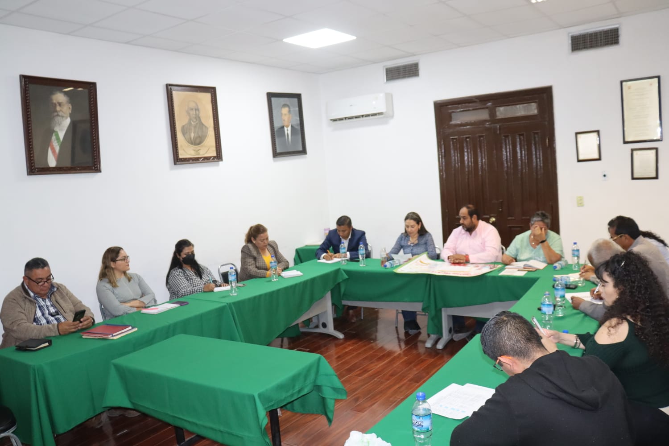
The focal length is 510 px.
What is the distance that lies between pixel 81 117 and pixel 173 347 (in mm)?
2729

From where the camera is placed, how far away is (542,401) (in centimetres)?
154

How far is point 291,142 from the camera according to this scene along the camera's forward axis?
7055mm

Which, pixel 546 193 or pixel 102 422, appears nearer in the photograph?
pixel 102 422

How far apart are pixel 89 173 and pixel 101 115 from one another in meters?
0.58

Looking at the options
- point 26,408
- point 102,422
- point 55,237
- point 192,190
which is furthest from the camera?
point 192,190

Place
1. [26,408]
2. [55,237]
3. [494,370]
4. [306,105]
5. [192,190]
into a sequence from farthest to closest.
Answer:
[306,105], [192,190], [55,237], [26,408], [494,370]

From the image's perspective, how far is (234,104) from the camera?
20.5 ft

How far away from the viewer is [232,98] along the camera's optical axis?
6.23m

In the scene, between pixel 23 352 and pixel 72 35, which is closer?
pixel 23 352

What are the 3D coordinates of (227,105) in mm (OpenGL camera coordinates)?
(-1281, 1415, -6168)

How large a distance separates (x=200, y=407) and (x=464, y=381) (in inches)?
49.9

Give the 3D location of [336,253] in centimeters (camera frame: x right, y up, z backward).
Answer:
(2, -36, -600)

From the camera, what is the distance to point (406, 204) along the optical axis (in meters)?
7.05

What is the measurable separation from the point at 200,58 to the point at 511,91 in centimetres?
366

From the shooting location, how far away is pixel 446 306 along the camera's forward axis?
479 cm

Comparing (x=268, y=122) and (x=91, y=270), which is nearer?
(x=91, y=270)

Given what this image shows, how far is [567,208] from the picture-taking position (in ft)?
19.6

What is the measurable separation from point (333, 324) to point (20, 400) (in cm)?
321

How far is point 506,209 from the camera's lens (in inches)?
250

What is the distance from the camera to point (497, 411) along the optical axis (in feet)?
5.13

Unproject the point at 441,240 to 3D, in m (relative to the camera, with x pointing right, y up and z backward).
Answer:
(1.41, -0.23, -6.81)

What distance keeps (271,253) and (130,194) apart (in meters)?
1.55
